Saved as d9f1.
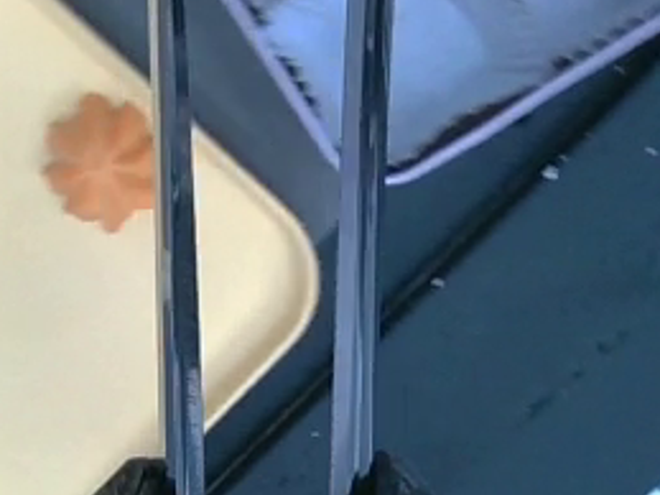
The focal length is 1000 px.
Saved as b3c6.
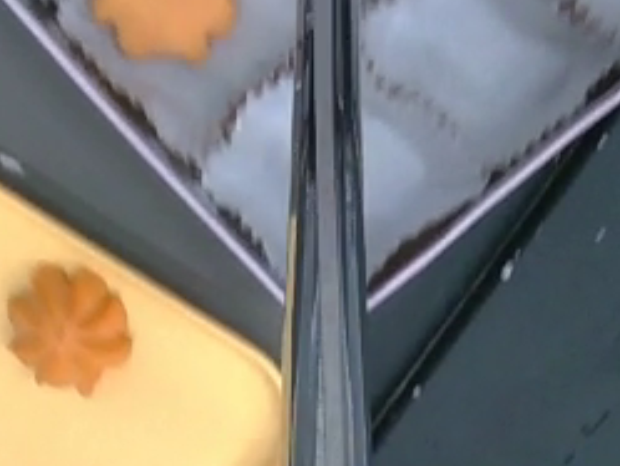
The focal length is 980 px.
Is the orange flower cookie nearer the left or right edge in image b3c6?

left

